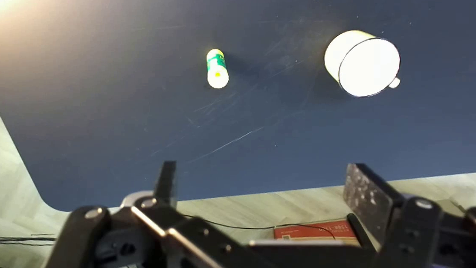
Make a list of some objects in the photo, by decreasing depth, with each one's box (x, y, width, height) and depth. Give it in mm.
- red box: [274, 219, 86, 27], 1695 mm
- white enamel mug: [324, 30, 76, 67], 487 mm
- green white glue stick: [206, 49, 23, 39], 471 mm

